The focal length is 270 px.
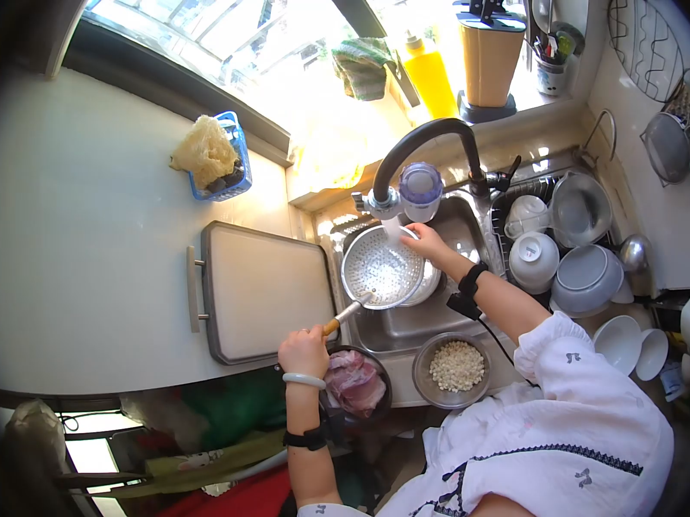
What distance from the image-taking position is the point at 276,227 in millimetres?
684

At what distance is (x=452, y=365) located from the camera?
50.9 centimetres

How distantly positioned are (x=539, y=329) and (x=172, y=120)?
736 mm

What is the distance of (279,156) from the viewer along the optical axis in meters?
0.686

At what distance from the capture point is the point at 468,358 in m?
0.490

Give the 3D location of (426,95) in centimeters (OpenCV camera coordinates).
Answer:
(15.5, -31.7, 42.6)

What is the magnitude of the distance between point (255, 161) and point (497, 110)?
2.047ft

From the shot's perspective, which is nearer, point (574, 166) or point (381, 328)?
point (574, 166)

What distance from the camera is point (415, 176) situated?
13.63 inches

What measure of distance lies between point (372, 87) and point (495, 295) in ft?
1.313

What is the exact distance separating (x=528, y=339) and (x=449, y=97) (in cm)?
46.4

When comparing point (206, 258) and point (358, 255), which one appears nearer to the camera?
point (206, 258)

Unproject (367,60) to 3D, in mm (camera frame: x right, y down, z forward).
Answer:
(30, -291, 309)

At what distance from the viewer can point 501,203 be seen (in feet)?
1.771

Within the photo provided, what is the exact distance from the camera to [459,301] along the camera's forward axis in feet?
1.491

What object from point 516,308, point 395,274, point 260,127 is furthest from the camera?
point 260,127

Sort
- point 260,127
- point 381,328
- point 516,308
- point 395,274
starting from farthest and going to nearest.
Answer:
point 381,328
point 260,127
point 395,274
point 516,308

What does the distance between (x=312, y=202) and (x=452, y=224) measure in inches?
16.20

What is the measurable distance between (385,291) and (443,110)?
1.352ft

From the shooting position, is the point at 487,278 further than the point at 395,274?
No

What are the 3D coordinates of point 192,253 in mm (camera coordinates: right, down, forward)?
(-261, -7, 400)

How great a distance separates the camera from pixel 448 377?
0.515 metres

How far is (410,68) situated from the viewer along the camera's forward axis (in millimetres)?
363
